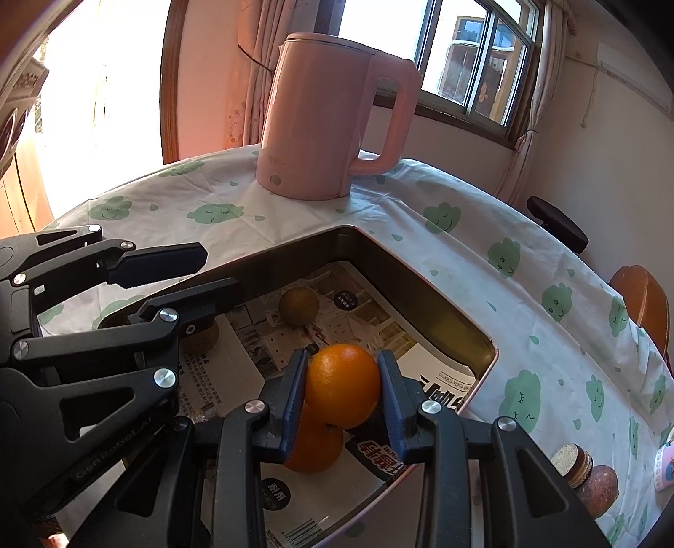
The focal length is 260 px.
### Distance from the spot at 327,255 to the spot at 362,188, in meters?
Looks like 0.194 m.

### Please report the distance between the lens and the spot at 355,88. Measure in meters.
That's 0.224 m.

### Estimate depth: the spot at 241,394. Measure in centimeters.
Estimated at 13.6 cm.

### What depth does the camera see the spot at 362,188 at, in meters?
The depth is 0.358 m.

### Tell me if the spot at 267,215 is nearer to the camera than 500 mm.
yes

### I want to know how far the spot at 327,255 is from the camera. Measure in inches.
Close to 8.4 in.

